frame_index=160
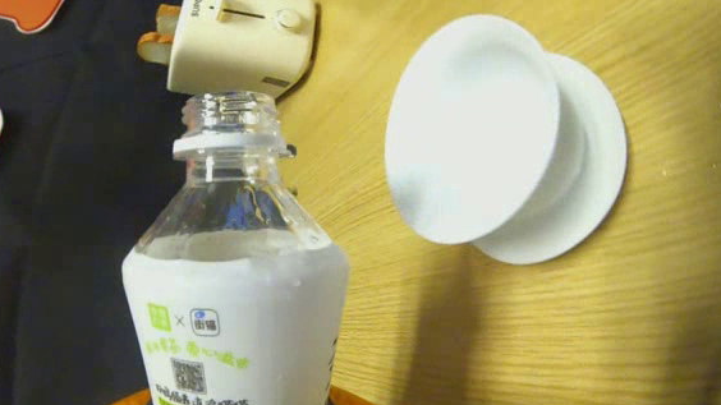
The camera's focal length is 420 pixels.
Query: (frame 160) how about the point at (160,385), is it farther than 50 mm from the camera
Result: yep
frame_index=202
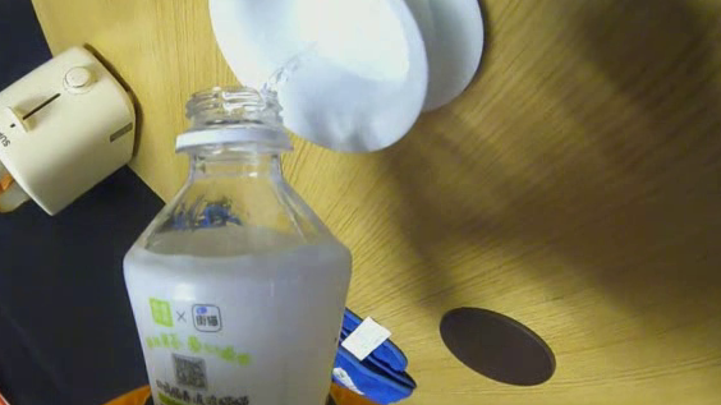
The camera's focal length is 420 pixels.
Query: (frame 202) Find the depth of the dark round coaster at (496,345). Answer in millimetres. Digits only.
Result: 278
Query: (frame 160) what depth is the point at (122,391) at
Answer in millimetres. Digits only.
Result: 402
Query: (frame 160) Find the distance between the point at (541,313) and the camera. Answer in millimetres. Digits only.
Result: 146
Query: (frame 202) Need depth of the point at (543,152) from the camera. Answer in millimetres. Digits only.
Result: 163
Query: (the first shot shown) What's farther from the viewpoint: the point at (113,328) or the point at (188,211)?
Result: point at (113,328)
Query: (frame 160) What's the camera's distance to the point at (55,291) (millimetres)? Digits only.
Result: 393
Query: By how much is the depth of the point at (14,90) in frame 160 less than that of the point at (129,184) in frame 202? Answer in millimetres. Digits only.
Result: 145
